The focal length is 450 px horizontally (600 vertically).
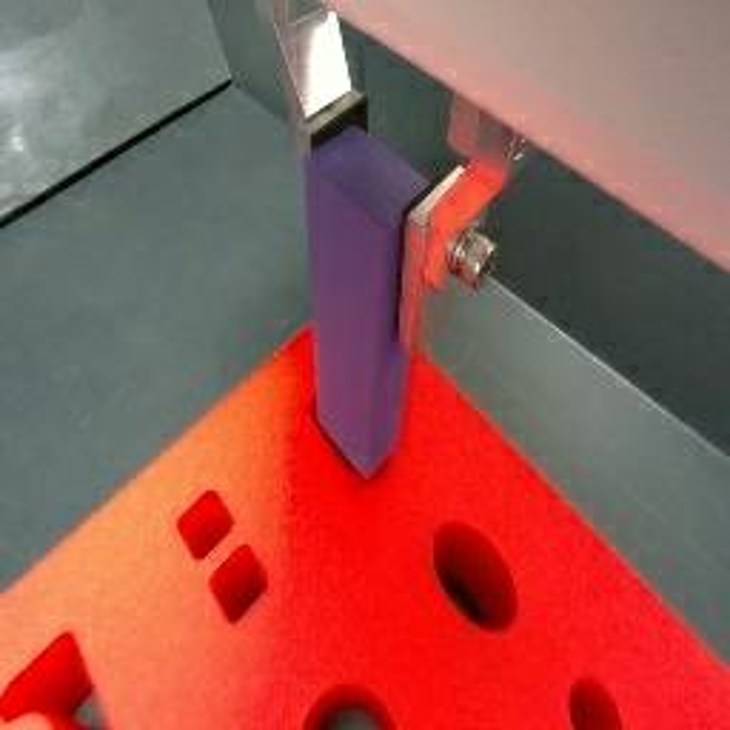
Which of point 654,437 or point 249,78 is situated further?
point 249,78

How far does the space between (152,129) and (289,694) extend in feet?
1.27

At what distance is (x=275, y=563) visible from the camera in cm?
17.9

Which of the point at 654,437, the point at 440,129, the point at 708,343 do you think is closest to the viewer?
the point at 708,343

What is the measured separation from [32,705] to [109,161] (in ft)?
1.07

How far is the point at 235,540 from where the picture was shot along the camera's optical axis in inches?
7.20

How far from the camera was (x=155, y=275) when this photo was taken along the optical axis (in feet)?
1.05

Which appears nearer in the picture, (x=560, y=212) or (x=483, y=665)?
(x=483, y=665)

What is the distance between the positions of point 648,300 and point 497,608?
0.545 ft

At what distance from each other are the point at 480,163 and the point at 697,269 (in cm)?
20.1

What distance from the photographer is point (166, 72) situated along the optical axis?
40.5cm

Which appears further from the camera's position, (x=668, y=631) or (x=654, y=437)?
(x=654, y=437)

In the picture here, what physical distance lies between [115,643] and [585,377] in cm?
27.6

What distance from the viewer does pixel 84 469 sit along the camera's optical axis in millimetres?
251

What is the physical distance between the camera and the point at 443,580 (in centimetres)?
22.1

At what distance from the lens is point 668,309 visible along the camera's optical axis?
252 millimetres

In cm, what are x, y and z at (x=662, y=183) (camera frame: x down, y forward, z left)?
(-1.8, 5.9, -4.1)

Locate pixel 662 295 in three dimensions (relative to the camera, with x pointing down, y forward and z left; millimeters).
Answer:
(-30, 251, -175)

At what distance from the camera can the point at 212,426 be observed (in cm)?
20.7

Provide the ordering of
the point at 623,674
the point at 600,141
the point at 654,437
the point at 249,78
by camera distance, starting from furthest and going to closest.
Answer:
1. the point at 249,78
2. the point at 654,437
3. the point at 623,674
4. the point at 600,141

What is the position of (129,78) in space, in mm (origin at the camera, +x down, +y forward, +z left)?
(-190, 389, 200)

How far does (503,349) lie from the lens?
29.5 cm

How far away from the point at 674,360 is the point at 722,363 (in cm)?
2.2
